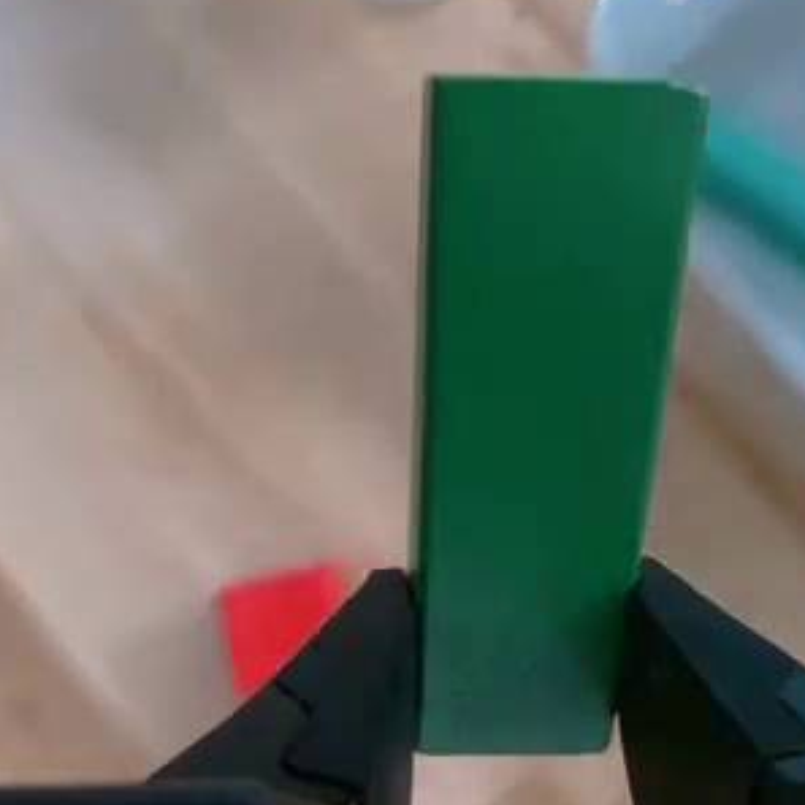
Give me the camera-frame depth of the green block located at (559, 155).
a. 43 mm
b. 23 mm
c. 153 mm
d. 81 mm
d
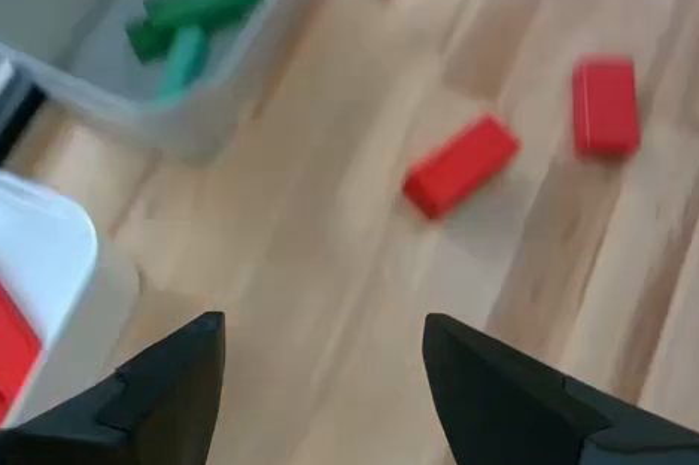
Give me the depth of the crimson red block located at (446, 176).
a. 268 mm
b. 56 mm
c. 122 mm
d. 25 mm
a
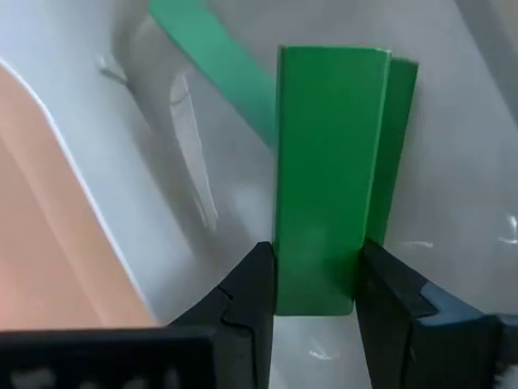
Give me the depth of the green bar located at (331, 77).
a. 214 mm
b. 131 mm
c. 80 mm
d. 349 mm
c
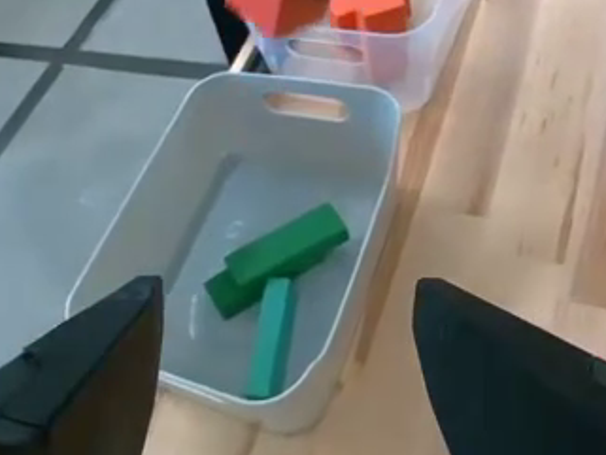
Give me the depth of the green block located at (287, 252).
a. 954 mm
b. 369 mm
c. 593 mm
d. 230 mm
b
